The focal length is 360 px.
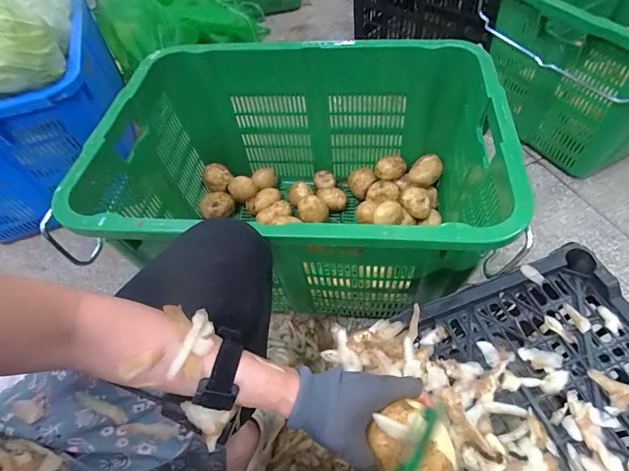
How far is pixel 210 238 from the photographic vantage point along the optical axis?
0.408m

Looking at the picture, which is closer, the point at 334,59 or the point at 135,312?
the point at 135,312

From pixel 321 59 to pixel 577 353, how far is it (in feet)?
2.326

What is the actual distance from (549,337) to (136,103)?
2.614ft

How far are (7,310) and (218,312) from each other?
0.554 ft

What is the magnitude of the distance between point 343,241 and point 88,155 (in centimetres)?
46.0

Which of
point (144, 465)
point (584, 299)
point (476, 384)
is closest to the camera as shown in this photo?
point (144, 465)

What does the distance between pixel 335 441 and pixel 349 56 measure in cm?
72.7

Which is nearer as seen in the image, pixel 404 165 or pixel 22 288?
pixel 22 288

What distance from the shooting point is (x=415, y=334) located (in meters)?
0.445

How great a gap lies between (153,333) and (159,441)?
5.18 inches

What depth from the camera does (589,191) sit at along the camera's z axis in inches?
36.29

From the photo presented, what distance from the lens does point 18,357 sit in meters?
0.274

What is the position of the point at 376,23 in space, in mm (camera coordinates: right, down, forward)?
(272, -908, 1579)

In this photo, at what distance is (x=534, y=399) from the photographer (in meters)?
0.397

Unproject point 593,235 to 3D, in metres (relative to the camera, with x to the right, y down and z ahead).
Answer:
(0.668, 0.001, 0.835)

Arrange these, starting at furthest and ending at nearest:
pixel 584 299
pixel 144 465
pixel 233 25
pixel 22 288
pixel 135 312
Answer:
pixel 233 25, pixel 584 299, pixel 144 465, pixel 135 312, pixel 22 288

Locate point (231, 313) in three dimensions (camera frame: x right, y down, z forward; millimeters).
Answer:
(-87, 83, 389)

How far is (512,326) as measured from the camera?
45.4cm

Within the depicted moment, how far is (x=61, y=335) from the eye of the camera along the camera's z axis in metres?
0.290

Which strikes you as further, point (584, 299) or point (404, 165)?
point (404, 165)

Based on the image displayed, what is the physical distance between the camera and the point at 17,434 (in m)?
0.341

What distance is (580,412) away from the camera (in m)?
0.383
